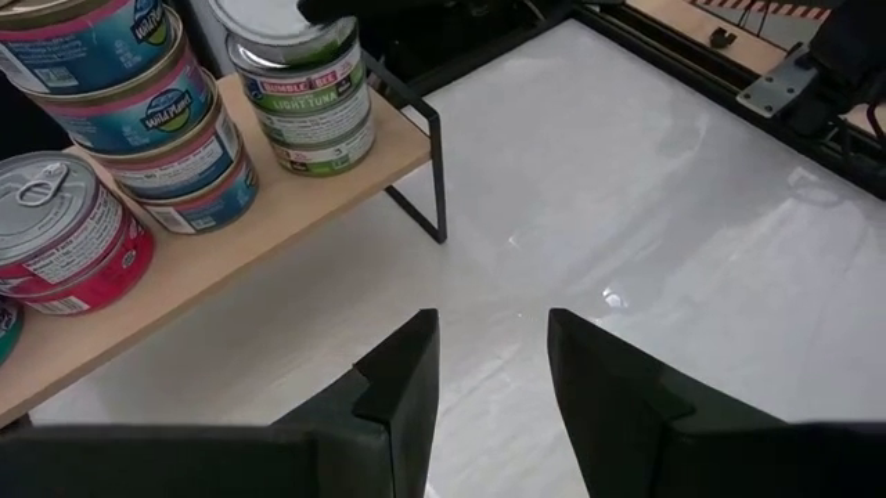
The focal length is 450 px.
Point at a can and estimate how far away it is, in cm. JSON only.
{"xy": [121, 119], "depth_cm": 23.0}
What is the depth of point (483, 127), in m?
0.586
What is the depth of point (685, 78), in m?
0.632
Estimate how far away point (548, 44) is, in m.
0.680
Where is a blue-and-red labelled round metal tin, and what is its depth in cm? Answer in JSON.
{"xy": [198, 213], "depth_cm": 30.2}
